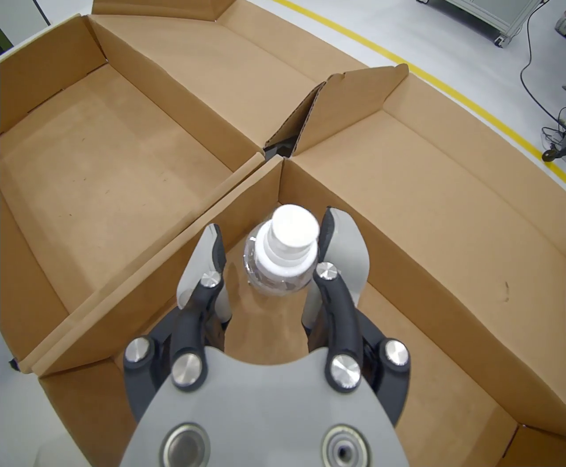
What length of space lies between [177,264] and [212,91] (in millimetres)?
158

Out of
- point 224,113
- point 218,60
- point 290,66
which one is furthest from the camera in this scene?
point 290,66

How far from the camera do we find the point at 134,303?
14.6 cm

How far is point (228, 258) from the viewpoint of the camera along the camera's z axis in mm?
203

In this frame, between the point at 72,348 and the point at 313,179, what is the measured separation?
0.195 meters

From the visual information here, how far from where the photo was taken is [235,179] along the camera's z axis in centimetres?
15.7

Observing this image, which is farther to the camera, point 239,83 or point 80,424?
point 239,83

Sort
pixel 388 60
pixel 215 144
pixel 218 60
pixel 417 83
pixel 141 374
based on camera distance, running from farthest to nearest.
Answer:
1. pixel 388 60
2. pixel 417 83
3. pixel 218 60
4. pixel 215 144
5. pixel 141 374

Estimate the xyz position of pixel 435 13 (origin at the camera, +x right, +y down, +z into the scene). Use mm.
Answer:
(1529, -2000, 1751)

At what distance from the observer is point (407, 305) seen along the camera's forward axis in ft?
0.592

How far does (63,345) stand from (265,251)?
0.464 feet

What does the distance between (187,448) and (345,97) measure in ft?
0.727

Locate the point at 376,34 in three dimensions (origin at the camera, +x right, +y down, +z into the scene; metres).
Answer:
(0.742, -1.381, 1.433)

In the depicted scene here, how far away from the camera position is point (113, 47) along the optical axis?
23.8cm

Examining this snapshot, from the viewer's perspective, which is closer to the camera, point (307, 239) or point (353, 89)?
point (307, 239)

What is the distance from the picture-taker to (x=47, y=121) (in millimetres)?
251

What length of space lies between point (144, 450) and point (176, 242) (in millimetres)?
112

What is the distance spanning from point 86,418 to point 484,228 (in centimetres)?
34.3

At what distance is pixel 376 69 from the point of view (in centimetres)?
19.4

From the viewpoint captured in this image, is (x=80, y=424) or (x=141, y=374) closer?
(x=141, y=374)

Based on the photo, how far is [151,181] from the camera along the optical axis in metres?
0.228

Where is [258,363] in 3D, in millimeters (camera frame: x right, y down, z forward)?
(-14, 117, 175)

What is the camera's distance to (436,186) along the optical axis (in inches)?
8.08
